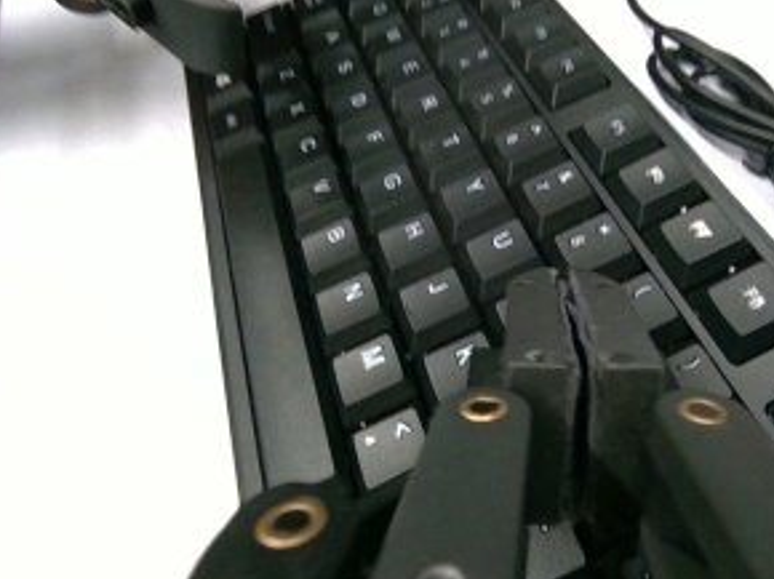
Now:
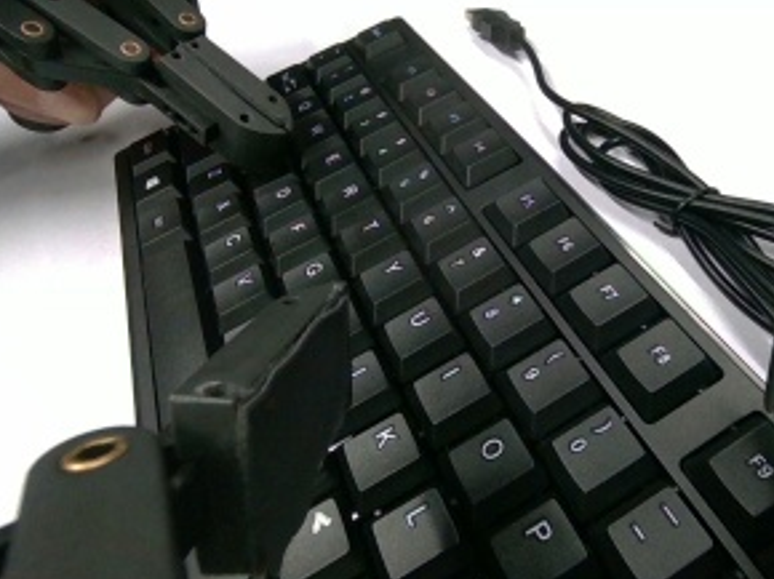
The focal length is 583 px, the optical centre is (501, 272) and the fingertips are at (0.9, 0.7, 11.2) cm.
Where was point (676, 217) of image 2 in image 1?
[771, 157]
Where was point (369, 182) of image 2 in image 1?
[449, 95]
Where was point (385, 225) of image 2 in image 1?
[466, 141]
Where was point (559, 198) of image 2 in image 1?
[650, 127]
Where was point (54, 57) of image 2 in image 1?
out of view
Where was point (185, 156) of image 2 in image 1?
[255, 54]
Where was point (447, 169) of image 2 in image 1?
[530, 87]
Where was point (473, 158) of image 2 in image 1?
[560, 78]
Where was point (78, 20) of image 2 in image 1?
out of view
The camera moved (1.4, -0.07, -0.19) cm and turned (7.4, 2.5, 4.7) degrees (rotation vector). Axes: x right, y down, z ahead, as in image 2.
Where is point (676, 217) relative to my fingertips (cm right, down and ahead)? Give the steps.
Match in image 1: (771, 157)
Lens distortion: small
Without the rotation = (771, 157) rotated by (-7.4, -2.5, -4.7) degrees = (729, 215)
Parallax in x = 729 - 676 = 53 px
Pixels from centre = 729 - 501 = 228 px
Depth = (focal length · move right - pixels from centre · move ahead) / parallax = (583 · 1.4 - 228 · (-0.19)) / 53 = (816.2 - (-43.32)) / 53 = 859.52 / 53 = 16.2 cm
Right of the camera = (x - centre x) · depth / focal length = (676 - 501) · 16.2 / 583 = 4.9 cm
Down from the camera = (y - centre y) · depth / focal length = (217 - 272) · 16.2 / 583 = -1.5 cm
From the fingertips = (right, down, depth) - fingertips = (4.9, -1.5, 16.2) - (0.9, 0.7, 11.2) = (4.0, -2.2, 5.0) cm
If I closed now, would that point be between the fingertips? no
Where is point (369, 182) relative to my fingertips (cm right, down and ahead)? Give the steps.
Match in image 1: (449, 95)
Lens distortion: small
Without the rotation = (449, 95) rotated by (-7.4, -2.5, -4.7) degrees = (414, 179)
Parallax in x = 414 - 369 = 45 px
Pixels from centre = 414 - 501 = -87 px
Depth = (focal length · move right - pixels from centre · move ahead) / parallax = (583 · 1.4 - (-87) · (-0.19)) / 45 = (816.2 - 16.53) / 45 = 799.67 / 45 = 17.8 cm
Right of the camera = (x - centre x) · depth / focal length = (369 - 501) · 17.8 / 583 = -4.0 cm
Down from the camera = (y - centre y) · depth / focal length = (182 - 272) · 17.8 / 583 = -2.7 cm
From the fingertips = (right, down, depth) - fingertips = (-4.0, -2.7, 17.8) - (0.9, 0.7, 11.2) = (-4.9, -3.4, 6.6) cm
If I closed now, would that point be between the fingertips? no
